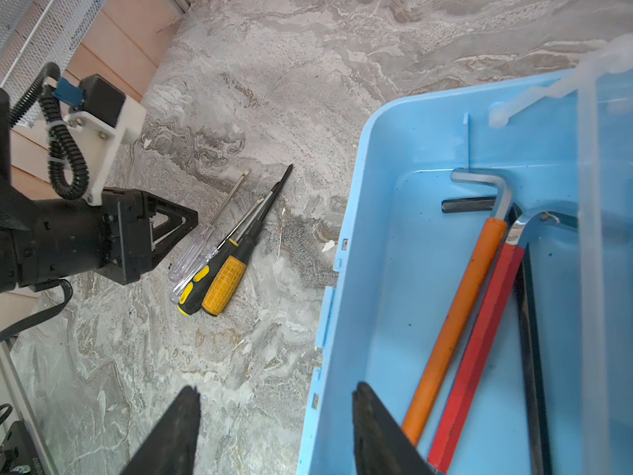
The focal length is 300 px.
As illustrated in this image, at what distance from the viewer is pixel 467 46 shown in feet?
0.908

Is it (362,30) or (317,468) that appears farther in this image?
(362,30)

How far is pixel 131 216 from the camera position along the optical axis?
0.206m

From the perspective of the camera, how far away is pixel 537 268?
0.204m

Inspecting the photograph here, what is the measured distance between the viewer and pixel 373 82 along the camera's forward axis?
0.306 metres

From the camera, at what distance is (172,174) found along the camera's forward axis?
0.401 metres

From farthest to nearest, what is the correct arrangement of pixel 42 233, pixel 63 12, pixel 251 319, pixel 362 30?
pixel 63 12, pixel 362 30, pixel 251 319, pixel 42 233

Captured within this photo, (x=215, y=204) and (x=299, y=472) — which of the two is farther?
(x=215, y=204)

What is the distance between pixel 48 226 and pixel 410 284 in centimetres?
25.3

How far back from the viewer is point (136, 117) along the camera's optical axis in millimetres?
224

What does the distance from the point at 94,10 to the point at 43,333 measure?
1.566 ft

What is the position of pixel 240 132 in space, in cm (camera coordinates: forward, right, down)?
(36.6, -9.9, -12.5)

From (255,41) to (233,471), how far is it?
0.480 meters

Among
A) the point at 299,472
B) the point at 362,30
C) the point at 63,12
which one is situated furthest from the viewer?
the point at 63,12

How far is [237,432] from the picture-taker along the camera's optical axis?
0.788ft

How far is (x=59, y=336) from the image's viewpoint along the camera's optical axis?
0.386m

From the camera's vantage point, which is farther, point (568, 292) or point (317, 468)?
point (568, 292)

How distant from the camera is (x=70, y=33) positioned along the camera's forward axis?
38.9cm

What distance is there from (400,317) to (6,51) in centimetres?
62.4

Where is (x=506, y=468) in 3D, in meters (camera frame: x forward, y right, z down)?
(0.178, 0.098, 0.114)

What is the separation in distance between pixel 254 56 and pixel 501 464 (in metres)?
0.459

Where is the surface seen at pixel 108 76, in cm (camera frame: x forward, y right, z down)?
(52.8, -41.4, -30.0)

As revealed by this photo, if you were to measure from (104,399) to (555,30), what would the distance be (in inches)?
20.80
